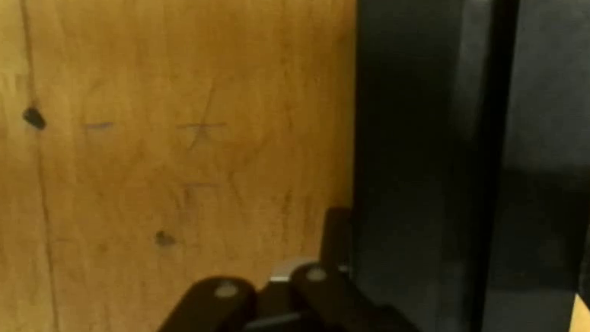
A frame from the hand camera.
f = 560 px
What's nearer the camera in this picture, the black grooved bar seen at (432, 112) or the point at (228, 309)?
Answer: the point at (228, 309)
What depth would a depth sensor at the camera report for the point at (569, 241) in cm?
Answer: roughly 13.8 cm
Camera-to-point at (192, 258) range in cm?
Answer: roughly 17.1 cm
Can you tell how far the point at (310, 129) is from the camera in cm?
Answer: roughly 15.5 cm
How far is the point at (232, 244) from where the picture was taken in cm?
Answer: roughly 16.8 cm
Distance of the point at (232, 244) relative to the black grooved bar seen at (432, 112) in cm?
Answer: roughly 7.3 cm
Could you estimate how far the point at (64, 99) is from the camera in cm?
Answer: roughly 15.5 cm
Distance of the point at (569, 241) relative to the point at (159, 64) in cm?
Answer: roughly 11.6 cm
